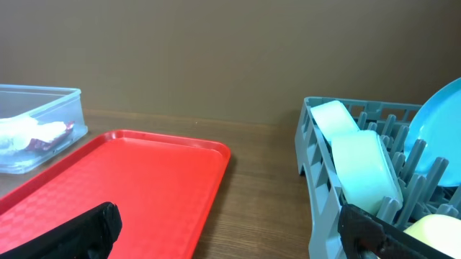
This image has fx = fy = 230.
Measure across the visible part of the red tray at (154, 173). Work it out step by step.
True span ≈ 30.6 cm
Edge pixels: (15, 189), (213, 198)
Span in the image = √((213 − 15)² + (198 − 189)²) = 198 px
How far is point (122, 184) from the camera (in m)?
0.390
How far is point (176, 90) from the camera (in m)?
0.629
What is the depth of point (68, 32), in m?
0.609
